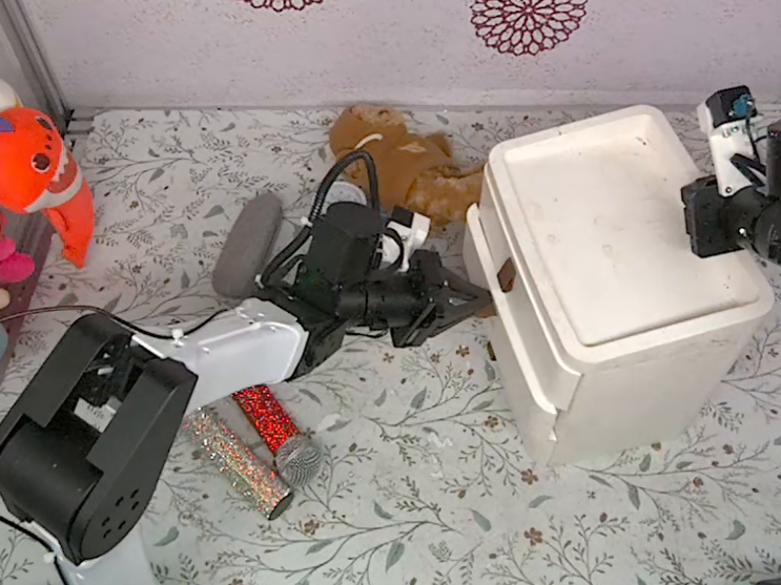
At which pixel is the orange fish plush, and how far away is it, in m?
(23, 157), 0.909 m
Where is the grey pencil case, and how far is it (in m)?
(246, 250), 1.042 m
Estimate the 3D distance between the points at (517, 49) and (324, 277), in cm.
61.8
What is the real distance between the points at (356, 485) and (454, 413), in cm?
14.1
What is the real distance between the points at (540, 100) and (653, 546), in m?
0.691
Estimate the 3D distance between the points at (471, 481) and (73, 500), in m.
0.512
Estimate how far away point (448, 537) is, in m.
0.837
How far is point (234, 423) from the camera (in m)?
0.905
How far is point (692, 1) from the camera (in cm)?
113.8
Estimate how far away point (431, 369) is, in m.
0.962
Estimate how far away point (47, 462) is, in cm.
48.0
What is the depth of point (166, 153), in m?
1.189
